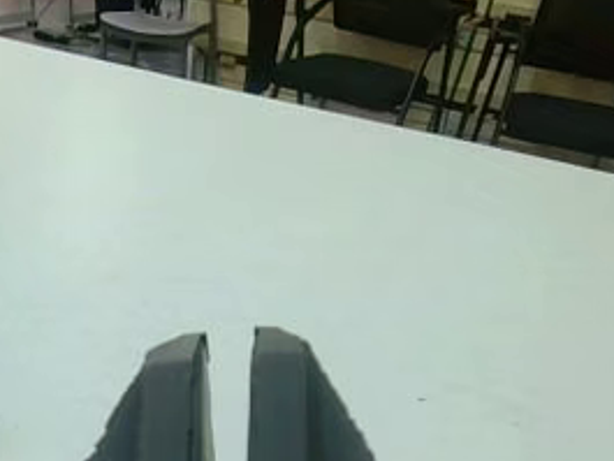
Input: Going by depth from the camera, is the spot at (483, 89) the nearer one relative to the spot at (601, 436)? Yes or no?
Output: No.
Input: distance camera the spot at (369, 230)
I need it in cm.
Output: 45.0 cm.
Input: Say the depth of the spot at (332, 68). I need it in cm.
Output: 257.2 cm.
